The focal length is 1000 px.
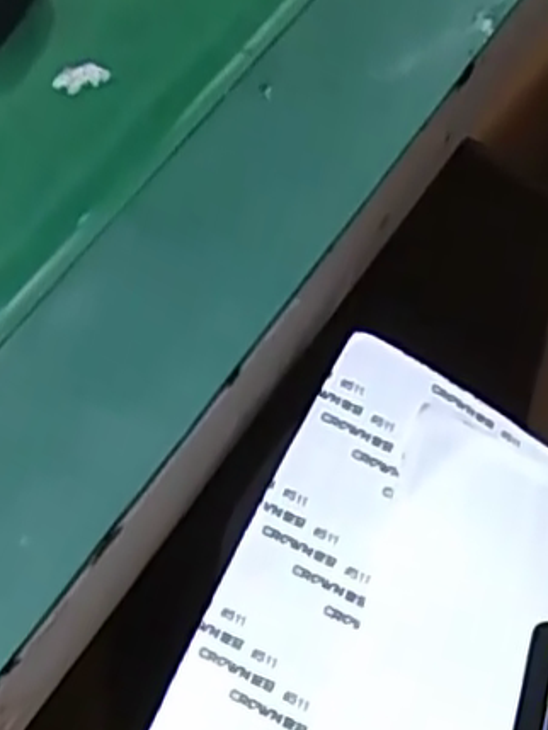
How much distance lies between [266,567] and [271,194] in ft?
0.339

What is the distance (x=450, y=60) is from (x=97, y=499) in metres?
0.169

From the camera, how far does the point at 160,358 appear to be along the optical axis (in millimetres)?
257

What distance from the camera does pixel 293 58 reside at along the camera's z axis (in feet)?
0.988

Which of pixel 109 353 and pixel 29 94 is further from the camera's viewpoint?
pixel 29 94

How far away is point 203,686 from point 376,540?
6.2cm

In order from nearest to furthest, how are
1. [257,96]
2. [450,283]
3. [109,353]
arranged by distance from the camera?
[109,353], [257,96], [450,283]

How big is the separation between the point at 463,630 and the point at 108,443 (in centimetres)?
10.9

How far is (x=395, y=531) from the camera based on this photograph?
0.918ft

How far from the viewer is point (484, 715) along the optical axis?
261mm

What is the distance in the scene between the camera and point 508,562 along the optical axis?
0.282m

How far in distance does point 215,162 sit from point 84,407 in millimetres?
81

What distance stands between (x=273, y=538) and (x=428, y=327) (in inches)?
12.73

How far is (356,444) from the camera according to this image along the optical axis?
0.948 feet

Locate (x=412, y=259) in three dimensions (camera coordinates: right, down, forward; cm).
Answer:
(7.4, -5.6, 54.8)

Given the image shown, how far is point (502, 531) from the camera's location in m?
0.286

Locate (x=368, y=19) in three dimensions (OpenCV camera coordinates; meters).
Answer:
(0.029, -0.106, 0.316)

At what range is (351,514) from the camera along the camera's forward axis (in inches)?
11.06

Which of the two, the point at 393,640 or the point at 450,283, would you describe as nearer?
the point at 393,640

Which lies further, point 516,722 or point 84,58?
point 84,58

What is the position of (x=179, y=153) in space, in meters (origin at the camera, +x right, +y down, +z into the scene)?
(-0.027, -0.059, 0.284)

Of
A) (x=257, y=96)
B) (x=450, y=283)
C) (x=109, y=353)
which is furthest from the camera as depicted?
(x=450, y=283)

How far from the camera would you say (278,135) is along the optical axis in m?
0.290
